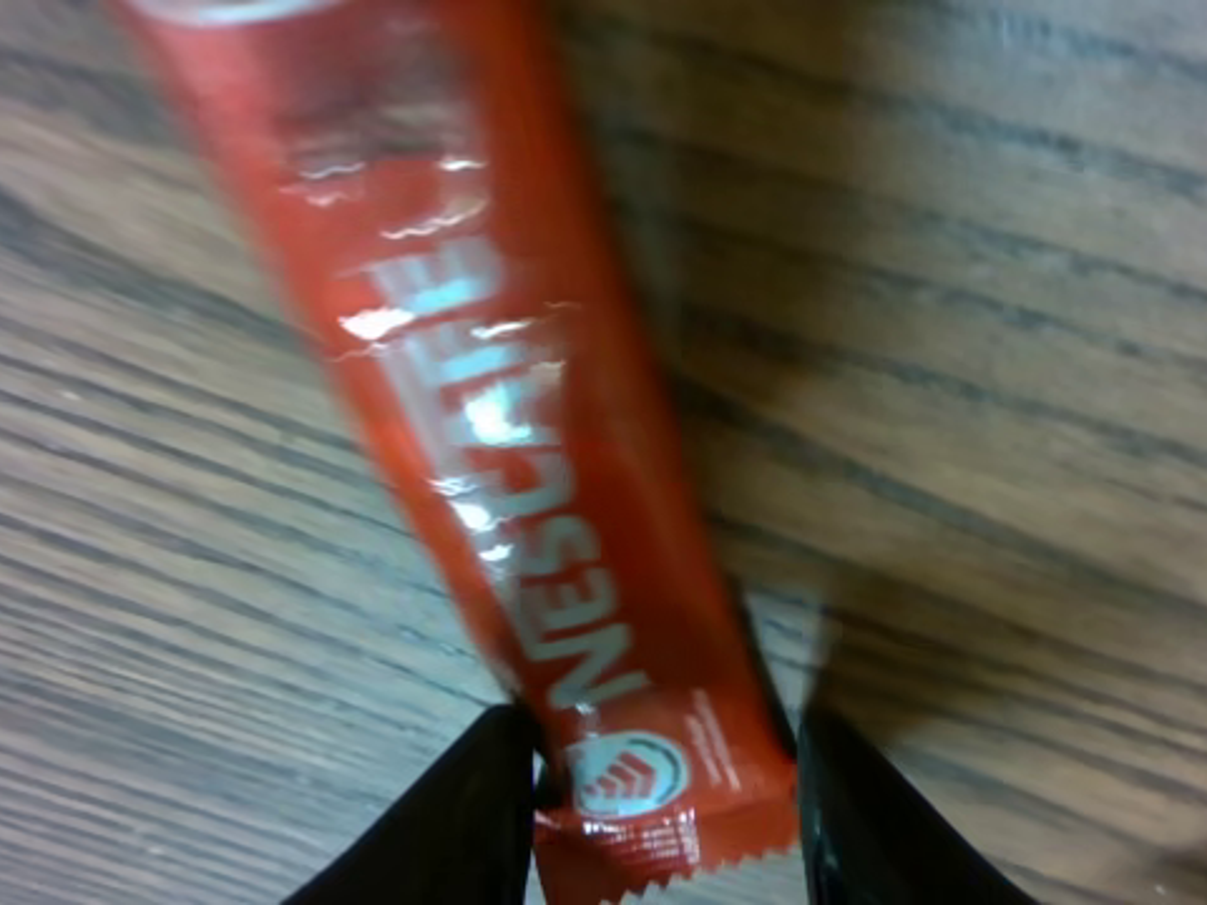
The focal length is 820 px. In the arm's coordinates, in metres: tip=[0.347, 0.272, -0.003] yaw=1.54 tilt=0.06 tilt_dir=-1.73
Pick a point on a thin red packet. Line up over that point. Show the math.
Thin red packet: pixel (375, 109)
Spot straight below the gripper: (673, 748)
Error right in the picture ≈ -0.022 m
Error up in the picture ≈ 0.069 m
Picture right, in the arm's axes = (cos(yaw), sin(yaw)) = (cos(1.54), sin(1.54)) = (0.031, 1.000)
Picture up, in the arm's axes = (-sin(yaw), cos(yaw)) = (-1.000, 0.031)
Move = error right * picture right + error up * picture up = -0.022 * (0.031, 1.000) + 0.069 * (-1.000, 0.031) = (-0.070, -0.020) m
Target = tip + move = (0.347, 0.272) + (-0.070, -0.020) = (0.277, 0.252) m
Distance to move = sqrt((-0.070)^2 + (-0.020)^2) = 0.073 m
Lined up before moving (within 0.02 m)? 0.073 >= 0.02, so no
